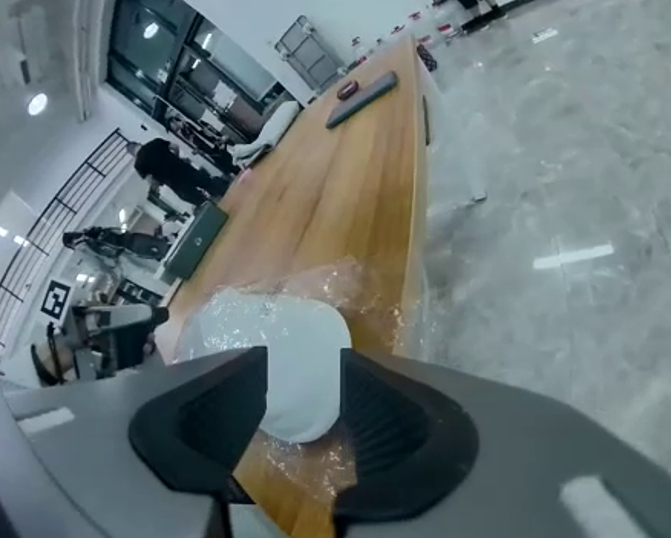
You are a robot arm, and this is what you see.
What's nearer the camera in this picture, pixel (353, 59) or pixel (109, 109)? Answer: pixel (353, 59)
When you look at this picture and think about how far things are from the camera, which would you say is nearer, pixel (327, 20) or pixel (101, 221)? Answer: pixel (327, 20)
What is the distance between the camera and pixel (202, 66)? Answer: 2.89 metres
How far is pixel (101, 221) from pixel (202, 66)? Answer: 4.46 metres
